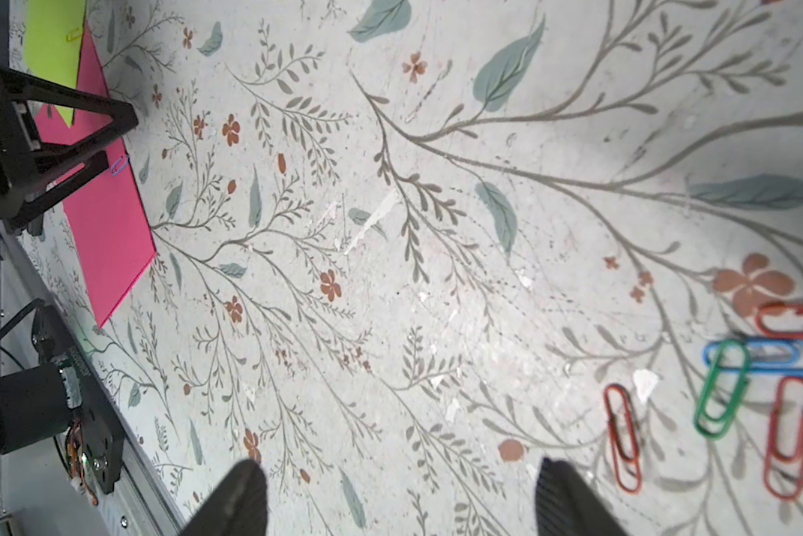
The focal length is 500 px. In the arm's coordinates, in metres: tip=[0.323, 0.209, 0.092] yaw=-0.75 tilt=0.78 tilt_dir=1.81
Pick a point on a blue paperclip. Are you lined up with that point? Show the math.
Blue paperclip: pixel (781, 362)
Spot straight below the gripper: (578, 363)
Offset right in the picture ≈ 0.051 m
Offset up in the picture ≈ 0.012 m
Picture right, in the arm's axes = (cos(yaw), sin(yaw)) = (cos(-0.75), sin(-0.75)) = (0.732, -0.682)
Picture up, in the arm's axes = (-sin(yaw), cos(yaw)) = (0.682, 0.732)
Move = offset right * picture right + offset up * picture up = 0.051 * (0.732, -0.682) + 0.012 * (0.682, 0.732) = (0.046, -0.026) m
New position = tip + move = (0.323, 0.209) + (0.046, -0.026) = (0.369, 0.183) m
Distance to move = sqrt(0.046^2 + (-0.026)^2) = 0.053 m
Lined up (within 0.02 m)? 0.053 >= 0.02, so no
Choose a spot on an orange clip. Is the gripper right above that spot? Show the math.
Orange clip: pixel (616, 441)
Spot straight below the gripper: (578, 363)
Offset right in the picture ≈ 0.012 m
Offset up in the picture ≈ -0.020 m
Picture right, in the arm's axes = (cos(yaw), sin(yaw)) = (cos(-0.75), sin(-0.75)) = (0.732, -0.682)
Picture up, in the arm's axes = (-sin(yaw), cos(yaw)) = (0.682, 0.732)
Move = offset right * picture right + offset up * picture up = 0.012 * (0.732, -0.682) + (-0.020) * (0.682, 0.732) = (-0.005, -0.023) m
New position = tip + move = (0.323, 0.209) + (-0.005, -0.023) = (0.318, 0.186) m
Distance to move = sqrt((-0.005)^2 + (-0.023)^2) = 0.024 m
Lined up (within 0.02 m)? 0.024 >= 0.02, so no
